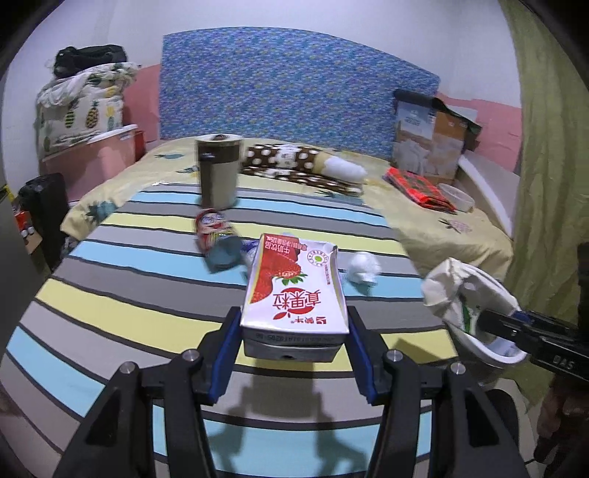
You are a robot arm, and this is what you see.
the crushed snack tube distance from lens: 26 centimetres
the strawberry milk carton depth from viewpoint: 12 centimetres
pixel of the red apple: no red apple in view
striped blanket pixel: (110, 294)
